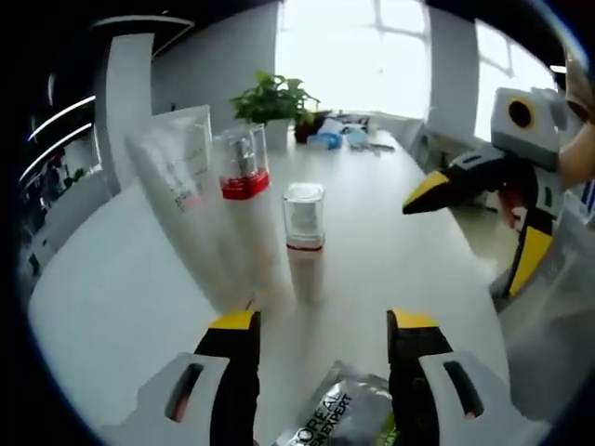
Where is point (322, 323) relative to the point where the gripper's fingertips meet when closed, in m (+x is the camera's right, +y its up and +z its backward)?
(0.007, -0.043, -0.053)

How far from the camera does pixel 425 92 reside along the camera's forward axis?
1.536 m

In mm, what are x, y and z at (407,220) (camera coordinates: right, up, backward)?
(161, 14, -329)

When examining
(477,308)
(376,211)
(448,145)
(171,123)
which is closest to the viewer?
(171,123)

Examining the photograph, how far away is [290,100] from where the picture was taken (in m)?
0.701

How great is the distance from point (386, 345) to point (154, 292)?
0.286 metres

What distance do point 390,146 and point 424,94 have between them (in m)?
1.550

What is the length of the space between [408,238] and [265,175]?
0.780ft

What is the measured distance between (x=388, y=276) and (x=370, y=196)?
21.9cm

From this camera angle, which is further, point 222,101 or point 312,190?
point 222,101

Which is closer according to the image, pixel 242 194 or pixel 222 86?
pixel 242 194

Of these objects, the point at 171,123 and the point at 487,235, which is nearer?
the point at 171,123

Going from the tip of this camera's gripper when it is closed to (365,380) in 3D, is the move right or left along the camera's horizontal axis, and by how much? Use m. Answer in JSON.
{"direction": "right", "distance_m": 0.043}

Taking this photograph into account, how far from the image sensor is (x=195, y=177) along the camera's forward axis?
3.55 inches

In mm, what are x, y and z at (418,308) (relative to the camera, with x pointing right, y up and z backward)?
(111, -88, -185)

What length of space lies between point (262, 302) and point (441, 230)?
12.08 inches

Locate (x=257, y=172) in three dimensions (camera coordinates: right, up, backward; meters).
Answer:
(-0.046, 0.043, -0.141)

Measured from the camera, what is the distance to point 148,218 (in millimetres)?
337

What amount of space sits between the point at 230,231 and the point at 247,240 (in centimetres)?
2.0

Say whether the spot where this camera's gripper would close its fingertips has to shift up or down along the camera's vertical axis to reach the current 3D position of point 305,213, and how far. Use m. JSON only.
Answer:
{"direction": "up", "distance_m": 0.061}

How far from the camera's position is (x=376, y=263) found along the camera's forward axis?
245 millimetres

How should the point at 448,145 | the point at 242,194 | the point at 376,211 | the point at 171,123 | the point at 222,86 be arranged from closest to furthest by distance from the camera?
the point at 171,123 < the point at 242,194 < the point at 376,211 < the point at 448,145 < the point at 222,86

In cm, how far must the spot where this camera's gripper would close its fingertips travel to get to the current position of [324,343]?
6.6

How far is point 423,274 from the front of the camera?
22.5 centimetres

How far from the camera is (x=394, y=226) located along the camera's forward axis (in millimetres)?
313

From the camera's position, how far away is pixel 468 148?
152.5cm

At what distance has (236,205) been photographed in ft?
0.429
